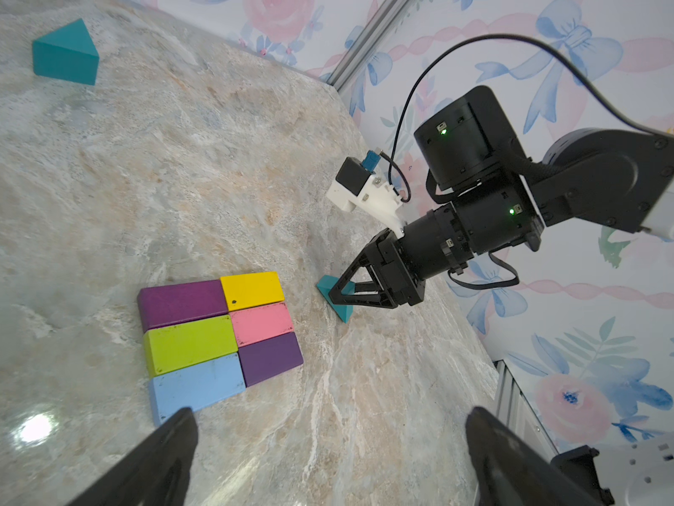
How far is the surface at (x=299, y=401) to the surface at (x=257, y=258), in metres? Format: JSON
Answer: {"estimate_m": 0.139}
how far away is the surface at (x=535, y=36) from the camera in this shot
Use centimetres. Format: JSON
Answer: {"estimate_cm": 49.9}
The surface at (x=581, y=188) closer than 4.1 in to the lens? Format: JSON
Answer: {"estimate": false}
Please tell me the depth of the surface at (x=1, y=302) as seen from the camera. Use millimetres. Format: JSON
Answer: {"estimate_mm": 162}
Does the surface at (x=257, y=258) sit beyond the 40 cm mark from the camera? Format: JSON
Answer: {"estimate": false}
